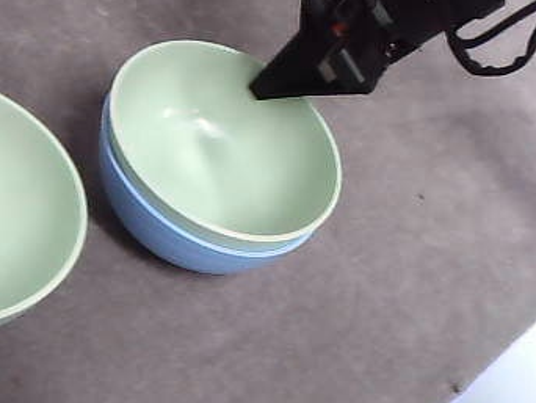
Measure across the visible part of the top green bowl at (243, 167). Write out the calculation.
Real span ≈ 13.9 cm
Edge pixels: (119, 71), (330, 212)
Apparent span = √((330 - 119)² + (212 - 71)²) = 254 px
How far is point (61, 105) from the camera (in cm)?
44.3
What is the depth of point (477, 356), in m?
0.50
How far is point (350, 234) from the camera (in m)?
0.50
